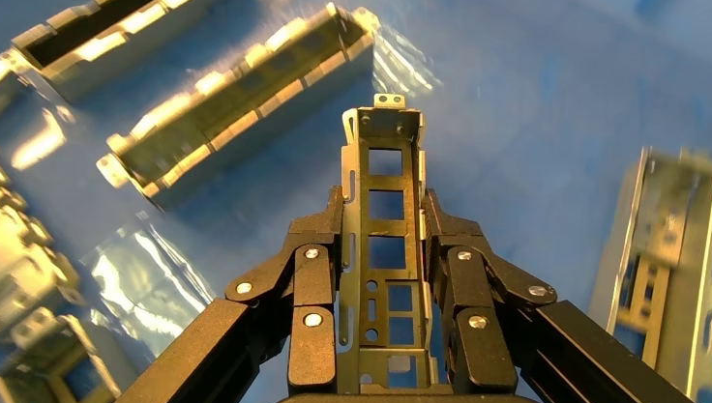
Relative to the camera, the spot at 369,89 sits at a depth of 26 cm.
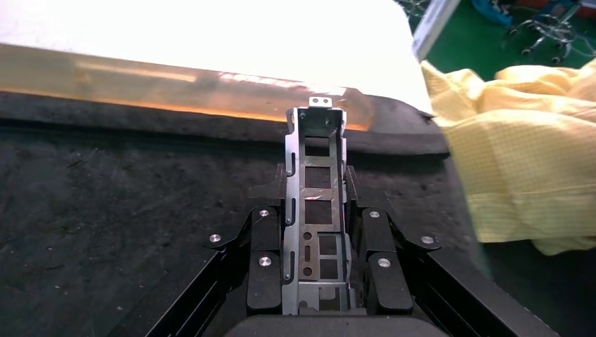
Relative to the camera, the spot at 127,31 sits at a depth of 28 cm.
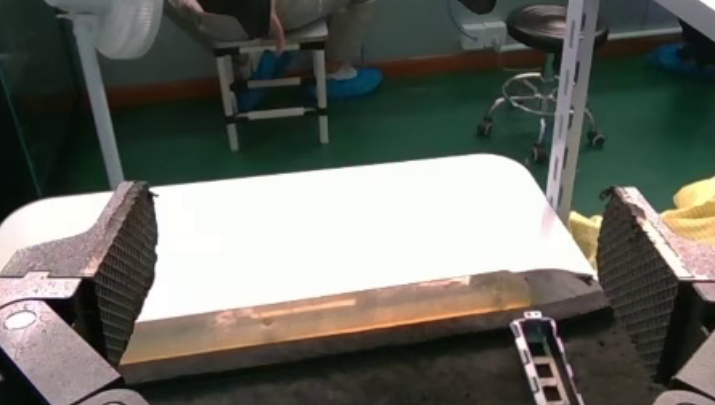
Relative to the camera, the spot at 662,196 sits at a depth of 220 cm.
